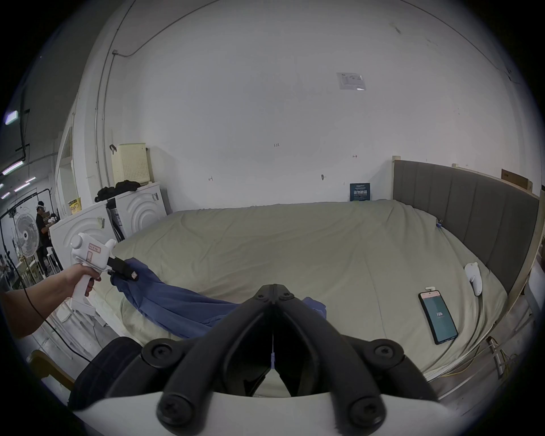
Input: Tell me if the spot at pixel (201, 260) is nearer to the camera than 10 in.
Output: no
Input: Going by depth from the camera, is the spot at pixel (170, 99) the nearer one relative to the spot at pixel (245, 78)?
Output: no
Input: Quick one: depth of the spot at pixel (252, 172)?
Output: 51.8 in
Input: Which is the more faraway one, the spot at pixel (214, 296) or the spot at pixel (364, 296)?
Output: the spot at pixel (214, 296)
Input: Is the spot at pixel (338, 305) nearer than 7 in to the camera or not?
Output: no
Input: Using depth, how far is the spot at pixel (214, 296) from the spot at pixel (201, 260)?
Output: 8.8 in
